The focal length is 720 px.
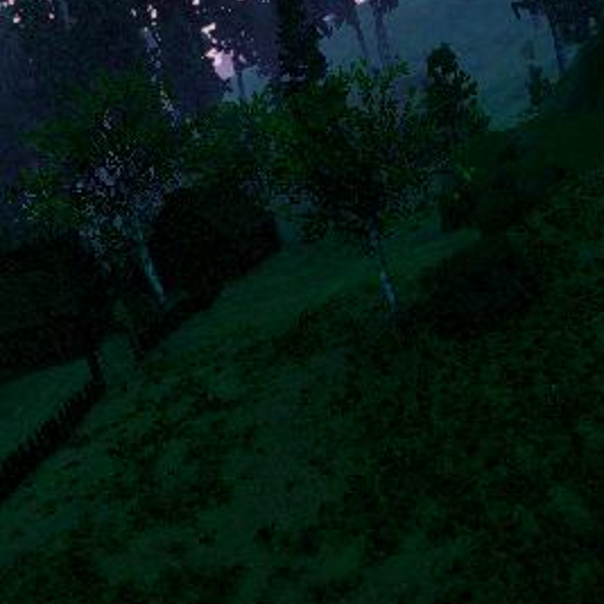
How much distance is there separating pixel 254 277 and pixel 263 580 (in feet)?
131

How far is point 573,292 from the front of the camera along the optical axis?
80.1ft

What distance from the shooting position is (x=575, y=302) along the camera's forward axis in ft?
78.2

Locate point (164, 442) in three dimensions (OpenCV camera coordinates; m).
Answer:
(-5.19, 5.15, 27.59)

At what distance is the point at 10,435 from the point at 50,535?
18.2 meters

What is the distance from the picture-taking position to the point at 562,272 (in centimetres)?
2603

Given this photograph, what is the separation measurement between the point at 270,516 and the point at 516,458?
714cm

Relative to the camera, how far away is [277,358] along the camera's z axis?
1288 inches

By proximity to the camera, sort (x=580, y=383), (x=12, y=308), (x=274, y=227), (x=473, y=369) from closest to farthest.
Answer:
(x=580, y=383) → (x=473, y=369) → (x=12, y=308) → (x=274, y=227)

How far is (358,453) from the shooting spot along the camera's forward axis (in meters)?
22.2

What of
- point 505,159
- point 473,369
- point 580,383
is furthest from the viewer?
point 505,159

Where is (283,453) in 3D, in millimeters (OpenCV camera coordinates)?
(-611, 4849, 24145)

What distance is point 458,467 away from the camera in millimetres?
19178

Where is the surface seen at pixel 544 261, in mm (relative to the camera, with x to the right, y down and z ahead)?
(9124, -1630, 27474)

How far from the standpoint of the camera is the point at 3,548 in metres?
23.9

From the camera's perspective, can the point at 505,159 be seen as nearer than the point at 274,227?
Yes

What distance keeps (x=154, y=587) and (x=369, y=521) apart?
19.8 ft

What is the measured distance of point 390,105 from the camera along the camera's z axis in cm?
2514

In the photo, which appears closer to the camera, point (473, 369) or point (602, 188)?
point (473, 369)

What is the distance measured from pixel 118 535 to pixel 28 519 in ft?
15.6

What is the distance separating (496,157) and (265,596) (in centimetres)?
3293

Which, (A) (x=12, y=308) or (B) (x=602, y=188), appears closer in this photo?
(B) (x=602, y=188)

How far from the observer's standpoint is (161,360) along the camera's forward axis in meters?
38.2
